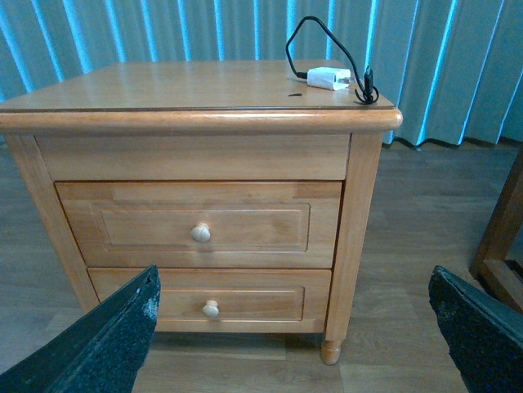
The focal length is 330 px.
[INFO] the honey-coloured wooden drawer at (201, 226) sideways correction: left 91 mm
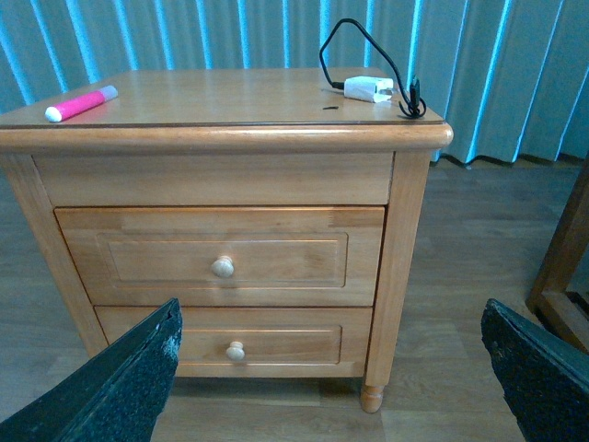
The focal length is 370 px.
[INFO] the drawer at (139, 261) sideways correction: left 200 mm
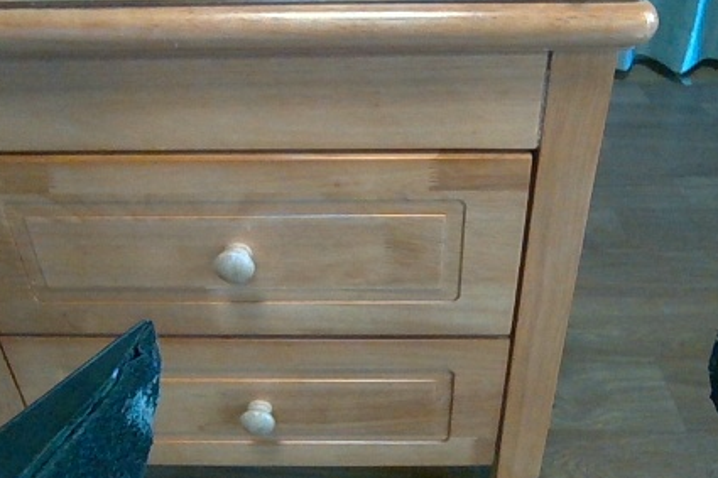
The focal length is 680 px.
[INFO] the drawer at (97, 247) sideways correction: left 189 mm
